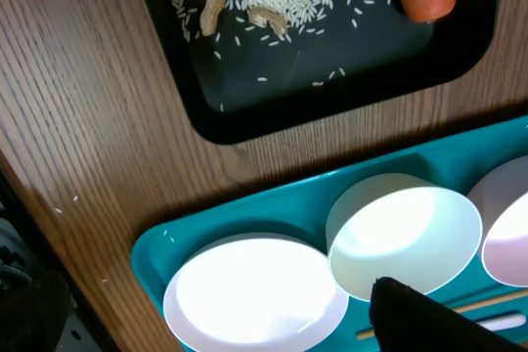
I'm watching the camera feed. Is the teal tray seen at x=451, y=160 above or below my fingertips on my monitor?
above

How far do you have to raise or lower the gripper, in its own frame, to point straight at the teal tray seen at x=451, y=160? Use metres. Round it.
down 0.03

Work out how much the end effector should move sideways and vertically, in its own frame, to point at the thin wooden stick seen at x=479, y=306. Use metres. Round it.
right 0.29 / down 0.22

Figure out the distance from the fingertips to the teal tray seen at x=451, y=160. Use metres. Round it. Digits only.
0.27

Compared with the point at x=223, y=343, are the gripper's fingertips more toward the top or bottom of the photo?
top

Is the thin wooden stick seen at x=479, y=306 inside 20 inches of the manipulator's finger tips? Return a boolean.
true

